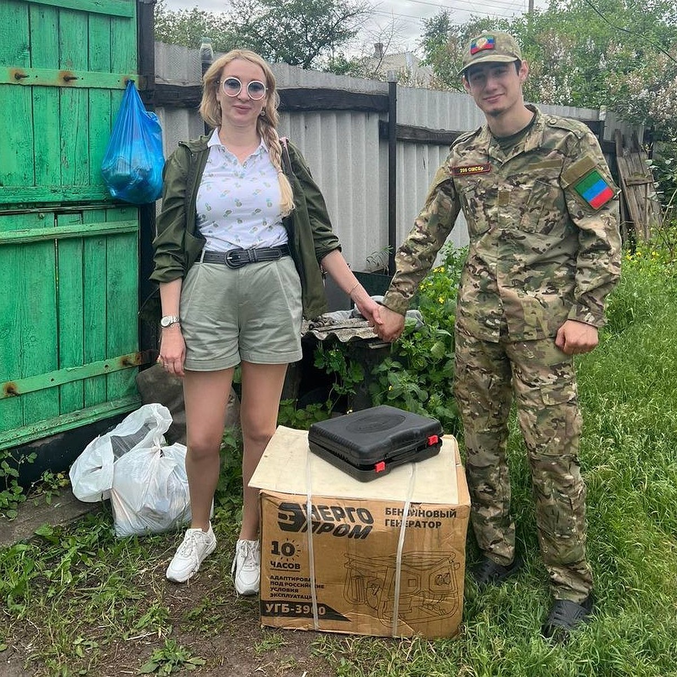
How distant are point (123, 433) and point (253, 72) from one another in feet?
6.45

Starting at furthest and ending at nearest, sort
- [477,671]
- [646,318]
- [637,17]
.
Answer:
[637,17] > [646,318] > [477,671]

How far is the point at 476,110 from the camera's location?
7.23m

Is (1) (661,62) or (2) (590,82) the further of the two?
(2) (590,82)

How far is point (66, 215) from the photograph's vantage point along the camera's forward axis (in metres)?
3.61

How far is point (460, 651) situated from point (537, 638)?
0.27m

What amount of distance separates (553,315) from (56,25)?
2672 mm

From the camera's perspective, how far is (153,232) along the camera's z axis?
4.02 m

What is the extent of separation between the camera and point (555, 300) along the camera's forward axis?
2570 millimetres

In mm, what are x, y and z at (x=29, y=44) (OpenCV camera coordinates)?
(-1421, -1349, 3352)

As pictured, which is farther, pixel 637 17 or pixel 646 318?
pixel 637 17

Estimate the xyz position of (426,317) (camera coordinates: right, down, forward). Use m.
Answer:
(0.56, -0.13, 4.64)

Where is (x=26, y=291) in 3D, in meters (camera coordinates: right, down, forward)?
(-1.49, -0.22, 3.50)

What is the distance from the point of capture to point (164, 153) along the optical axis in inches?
163

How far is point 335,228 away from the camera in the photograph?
553 cm

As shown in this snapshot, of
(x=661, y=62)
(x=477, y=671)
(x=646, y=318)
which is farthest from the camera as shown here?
(x=661, y=62)

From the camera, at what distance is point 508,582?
2.92 m

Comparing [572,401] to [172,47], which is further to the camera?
[172,47]

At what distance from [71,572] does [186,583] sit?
507mm

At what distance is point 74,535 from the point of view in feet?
11.1

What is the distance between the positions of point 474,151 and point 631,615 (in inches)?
70.2

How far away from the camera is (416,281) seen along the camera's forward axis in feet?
9.85

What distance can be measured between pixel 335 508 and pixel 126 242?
2.11 m
